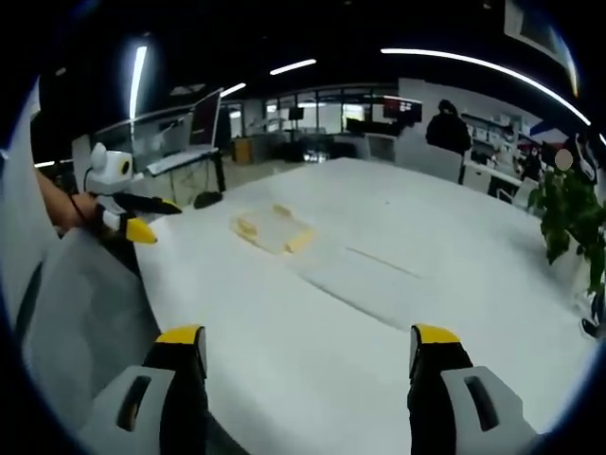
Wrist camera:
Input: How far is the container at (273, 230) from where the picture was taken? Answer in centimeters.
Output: Roughly 40.8 cm.
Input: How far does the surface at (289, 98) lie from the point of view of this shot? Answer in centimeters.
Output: The camera is 470.8 cm from the surface at (289, 98).
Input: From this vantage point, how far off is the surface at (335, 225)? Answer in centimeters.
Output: 43.5 cm from the camera.
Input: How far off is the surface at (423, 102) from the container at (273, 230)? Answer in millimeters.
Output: That's roughly 5554 mm.
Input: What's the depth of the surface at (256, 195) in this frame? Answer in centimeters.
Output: Its depth is about 61.6 cm.
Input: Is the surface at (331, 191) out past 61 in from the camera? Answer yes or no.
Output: No
